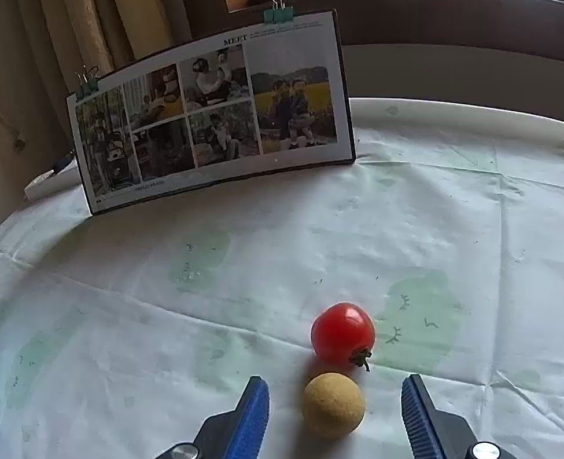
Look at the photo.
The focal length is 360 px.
From the tan round fruit at (332, 405) to the red tomato at (343, 332) it is 3.4 cm.
Looking through the camera, the desk at (540, 270) is about 16.7 cm away.
How much farther the surface at (147, 170) is than the red tomato at (343, 332) from the camera: 20.1 cm.
The depth of the surface at (423, 7) is 50.7 cm.
The depth of the tan round fruit at (332, 405) is 12.1 cm.
The camera is separated from the surface at (163, 26) by 68.4 cm.
A straight line from the desk at (540, 270) to the surface at (163, 26) would be 83.0 cm long.
